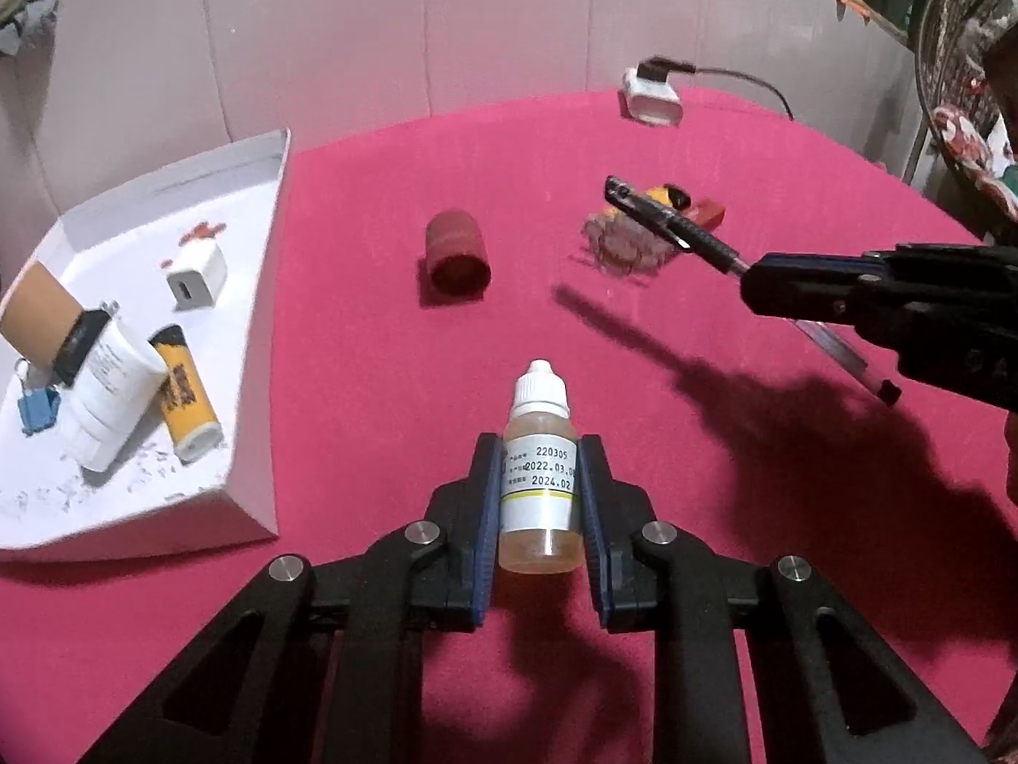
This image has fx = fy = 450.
To grasp the small dropper bottle, what opening width is needed? -> 1.8 centimetres
How far from the camera would you say the small dropper bottle is? -> 9.6 centimetres
